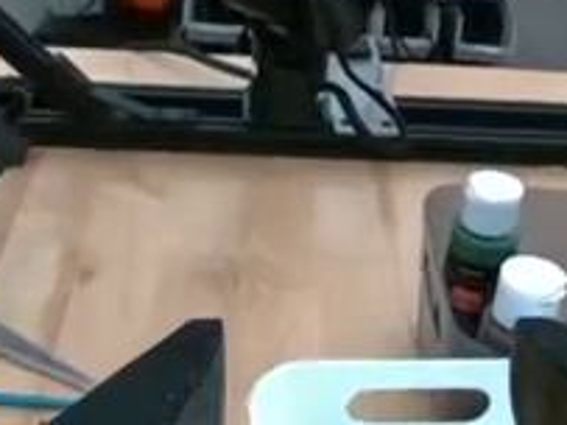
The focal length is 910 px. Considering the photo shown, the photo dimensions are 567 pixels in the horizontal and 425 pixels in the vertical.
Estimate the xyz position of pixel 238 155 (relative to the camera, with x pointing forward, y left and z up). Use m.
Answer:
(0.655, 0.033, 0.042)

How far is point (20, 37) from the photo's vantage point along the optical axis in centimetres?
61.3

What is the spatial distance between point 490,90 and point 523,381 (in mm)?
692

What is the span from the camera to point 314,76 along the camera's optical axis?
643 millimetres

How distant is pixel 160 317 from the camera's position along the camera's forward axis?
0.49 m

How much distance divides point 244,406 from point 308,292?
102 millimetres

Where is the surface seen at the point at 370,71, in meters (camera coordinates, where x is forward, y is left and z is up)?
(0.707, -0.068, 0.111)

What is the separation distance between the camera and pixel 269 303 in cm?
51.1

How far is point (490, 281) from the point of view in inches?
17.40

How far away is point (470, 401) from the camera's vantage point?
0.38 metres

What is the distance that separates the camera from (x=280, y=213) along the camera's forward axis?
23.32 inches

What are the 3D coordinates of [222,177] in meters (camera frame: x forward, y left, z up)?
(0.626, 0.043, 0.025)

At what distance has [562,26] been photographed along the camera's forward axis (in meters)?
3.19

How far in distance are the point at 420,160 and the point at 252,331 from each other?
0.765 feet

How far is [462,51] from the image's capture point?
2341 mm
